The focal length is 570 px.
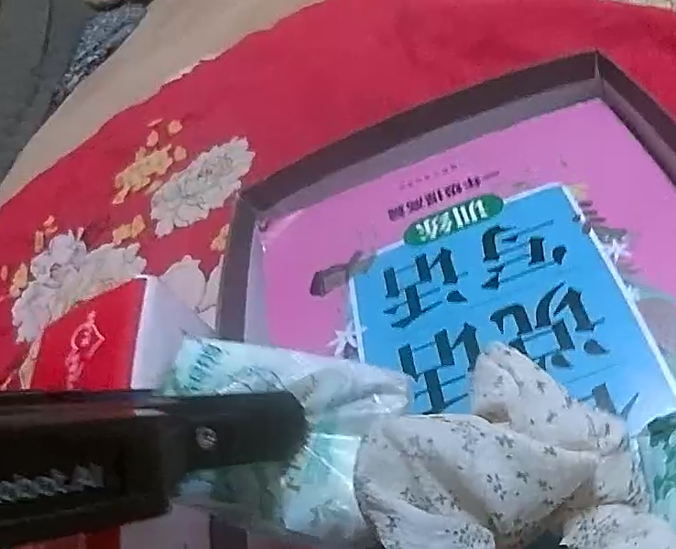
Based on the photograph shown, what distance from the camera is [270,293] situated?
30.9cm

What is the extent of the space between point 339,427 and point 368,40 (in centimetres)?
42.3

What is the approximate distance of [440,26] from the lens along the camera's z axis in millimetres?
432

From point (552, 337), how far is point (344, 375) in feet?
0.307

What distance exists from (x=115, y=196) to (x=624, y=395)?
1.697ft

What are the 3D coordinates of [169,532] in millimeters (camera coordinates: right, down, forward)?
(-61, 82, 171)

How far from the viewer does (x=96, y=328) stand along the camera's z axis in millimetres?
225

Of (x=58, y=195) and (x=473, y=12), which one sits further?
(x=58, y=195)

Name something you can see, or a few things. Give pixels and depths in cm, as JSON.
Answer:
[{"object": "cream floral cloth scrunchie", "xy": [507, 493], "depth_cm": 11.4}]

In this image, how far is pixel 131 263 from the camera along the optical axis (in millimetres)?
438

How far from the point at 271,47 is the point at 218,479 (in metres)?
0.528

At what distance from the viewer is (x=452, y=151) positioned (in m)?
0.314

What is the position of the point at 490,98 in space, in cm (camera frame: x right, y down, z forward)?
(8.1, -10.4, 30.7)

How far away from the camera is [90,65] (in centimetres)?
129.3

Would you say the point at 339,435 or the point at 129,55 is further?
the point at 129,55

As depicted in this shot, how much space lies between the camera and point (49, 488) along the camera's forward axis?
0.244ft

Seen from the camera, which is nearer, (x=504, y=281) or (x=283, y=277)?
(x=504, y=281)

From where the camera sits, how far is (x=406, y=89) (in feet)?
1.314
